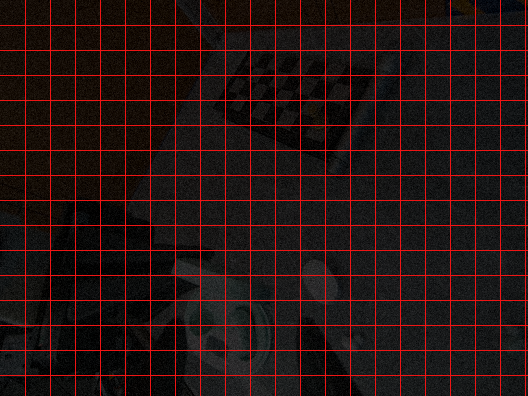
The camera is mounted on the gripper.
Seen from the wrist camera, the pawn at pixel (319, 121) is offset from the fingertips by 14cm right.
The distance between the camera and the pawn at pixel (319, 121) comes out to 47cm.
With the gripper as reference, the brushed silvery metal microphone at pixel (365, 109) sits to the right.
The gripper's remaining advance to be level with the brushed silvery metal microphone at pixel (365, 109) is 38cm.
